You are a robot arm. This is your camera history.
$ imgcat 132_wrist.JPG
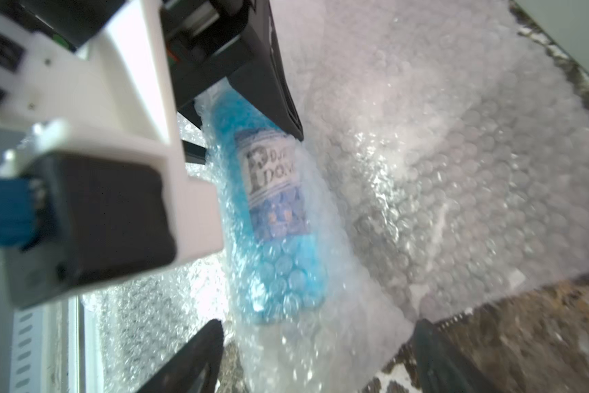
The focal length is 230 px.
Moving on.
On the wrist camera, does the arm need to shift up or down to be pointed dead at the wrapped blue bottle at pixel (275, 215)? Up.
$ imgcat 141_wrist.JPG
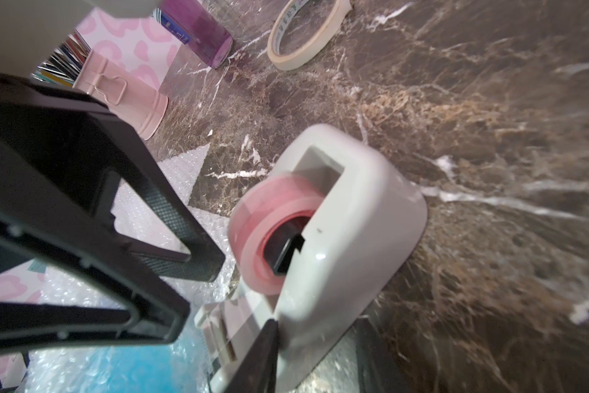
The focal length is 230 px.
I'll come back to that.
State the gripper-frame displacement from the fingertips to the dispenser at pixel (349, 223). Right: 0.01m, up: 0.05m and forward: 0.00m.
